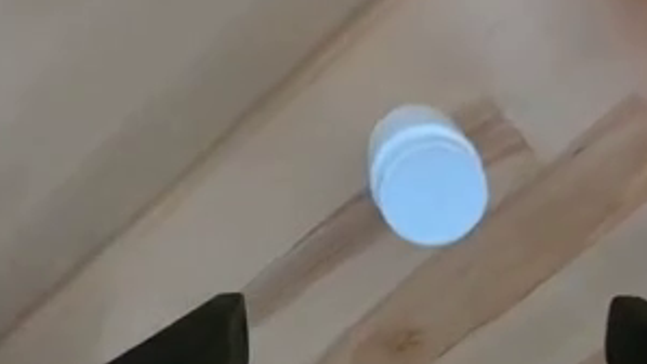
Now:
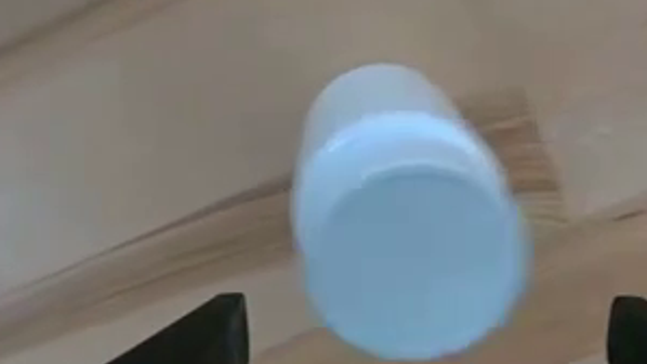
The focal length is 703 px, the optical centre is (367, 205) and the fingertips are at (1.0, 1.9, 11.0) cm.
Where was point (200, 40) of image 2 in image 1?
[300, 124]
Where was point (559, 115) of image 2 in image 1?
[512, 103]
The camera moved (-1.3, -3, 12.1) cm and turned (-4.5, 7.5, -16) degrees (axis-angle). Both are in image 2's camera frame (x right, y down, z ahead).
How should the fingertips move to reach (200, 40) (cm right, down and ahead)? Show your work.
Same point in image 1: (300, 124)
Lens distortion: small
Without the rotation = (300, 124) rotated by (4.5, -7.5, 16) degrees = (239, 37)
Shift in x = 239 - 200 = 39 px
Pixels from centre = 239 - 367 = -128 px
Depth = (focal length × move right - pixels from centre × move ahead) / shift = (703 × (-1.3) - (-128) × 12.1) / 39 = (-913.9 - (-1548.8)) / 39 = 634.9 / 39 = 16.3 cm
Right of the camera = (x - centre x) × depth / focal length = (200 - 367) × 16.3 / 703 = -3.9 cm
Down from the camera = (y - centre y) × depth / focal length = (40 - 205) × 16.3 / 703 = -3.8 cm
Offset = (right, down, depth) - fingertips = (-3.9, -3.8, 16.3) - (1.0, 1.9, 11.0) = (-4.9, -5.7, 5.3) cm
If I closed now, would that point be between the fingertips? no
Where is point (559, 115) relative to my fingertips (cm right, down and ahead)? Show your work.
Same point in image 1: (512, 103)
Lens distortion: small
Without the rotation = (512, 103) rotated by (4.5, -7.5, 16) degrees = (450, 80)
Shift in x = 450 - 559 = -109 px
Pixels from centre = 450 - 367 = 83 px
Depth = (focal length × move right - pixels from centre × move ahead) / shift = (703 × (-1.3) - 83 × 12.1) / (-109) = (-913.9 - 1004.3) / (-109) = -1918.2 / (-109) = 17.6 cm
Right of the camera = (x - centre x) × depth / focal length = (559 - 367) × 17.6 / 703 = 4.8 cm
Down from the camera = (y - centre y) × depth / focal length = (115 - 205) × 17.6 / 703 = -2.3 cm
Offset = (right, down, depth) - fingertips = (4.8, -2.3, 17.6) - (1.0, 1.9, 11.0) = (3.8, -4.2, 6.6) cm
If I closed now, would that point be between the fingertips? no
